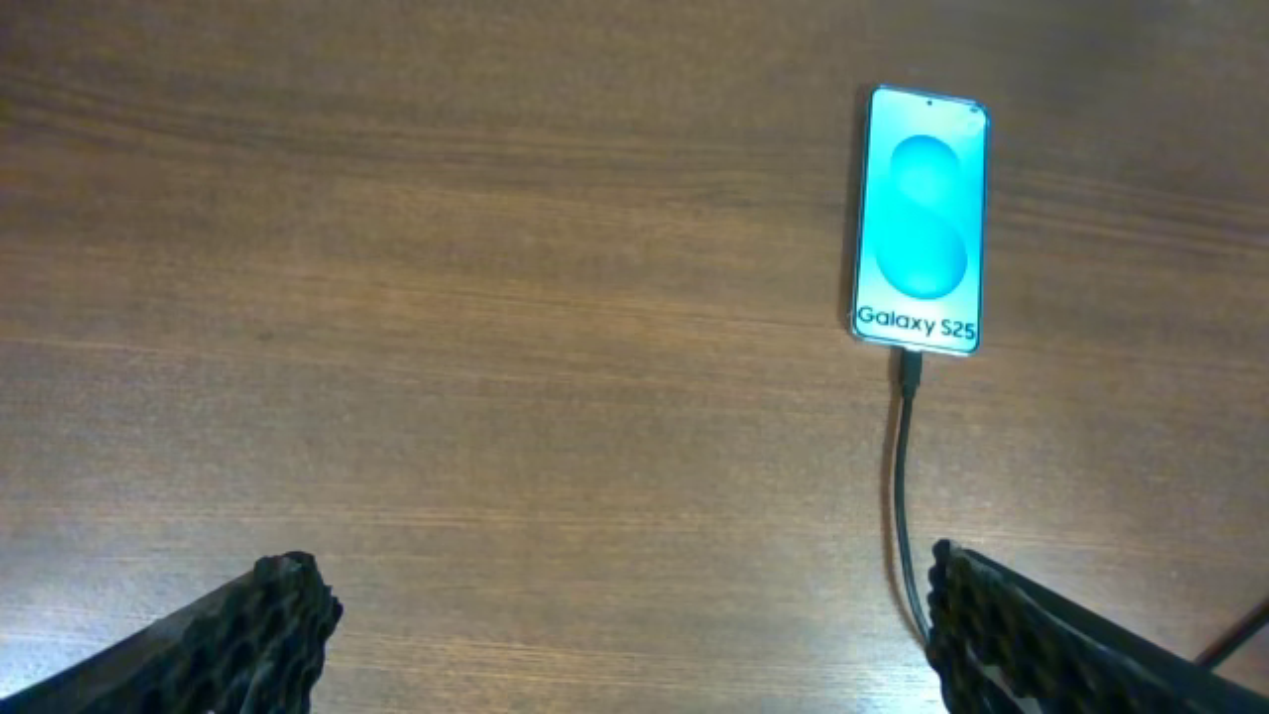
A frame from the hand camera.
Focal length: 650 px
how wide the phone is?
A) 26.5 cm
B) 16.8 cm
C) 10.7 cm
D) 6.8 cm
D
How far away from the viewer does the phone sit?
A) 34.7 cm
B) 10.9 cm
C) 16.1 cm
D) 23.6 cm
A
